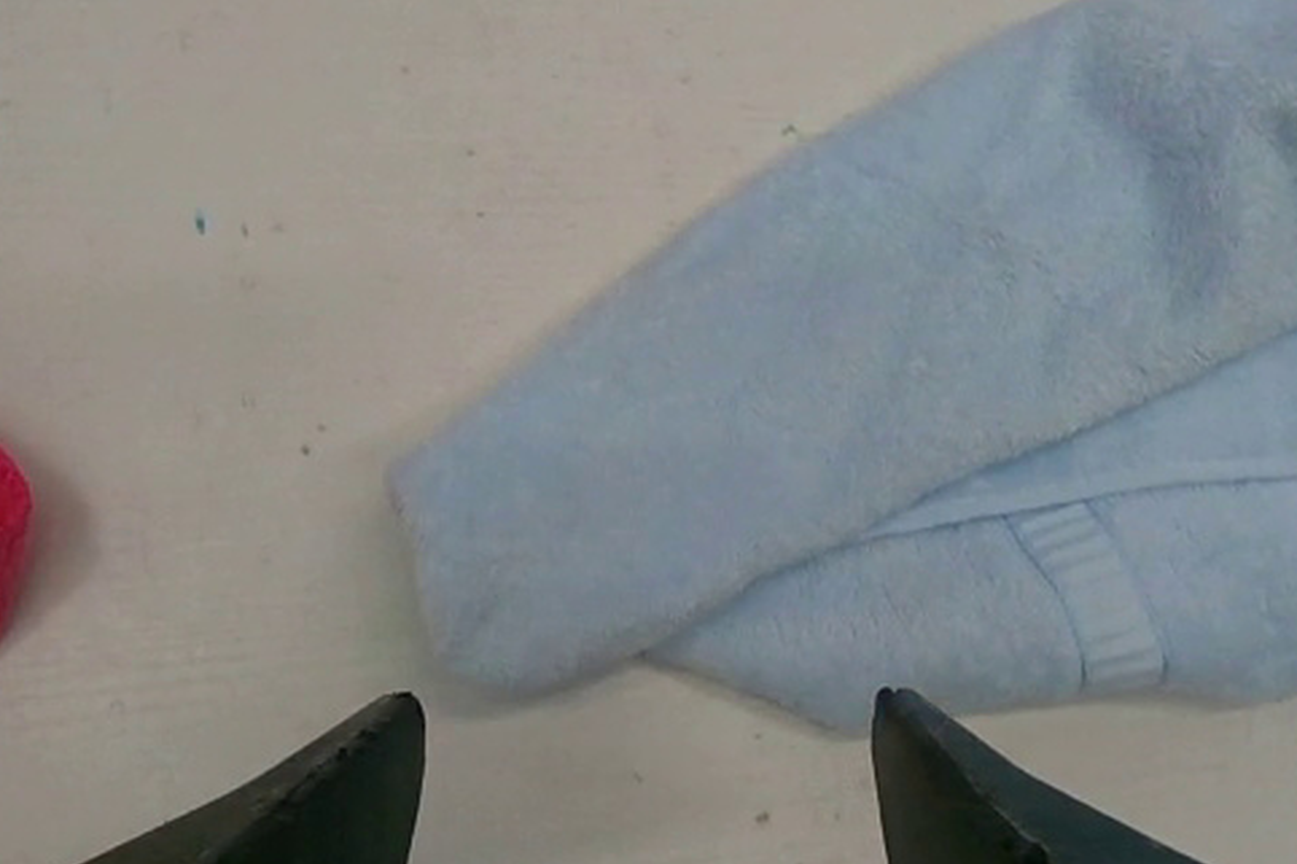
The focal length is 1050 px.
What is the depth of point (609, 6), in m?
0.290
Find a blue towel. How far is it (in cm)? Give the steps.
Position in the image: (1010, 402)
Edges: (940, 72), (1106, 693)
Span in the image = sqrt((1106 - 940)**2 + (693 - 72)**2) = 643 px
True span ~ 18.3 cm
Depth = focal length * true span / span in the image = 1050 * 18.3 / 643 = 29.9 cm
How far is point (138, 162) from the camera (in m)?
0.257
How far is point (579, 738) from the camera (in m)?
0.255
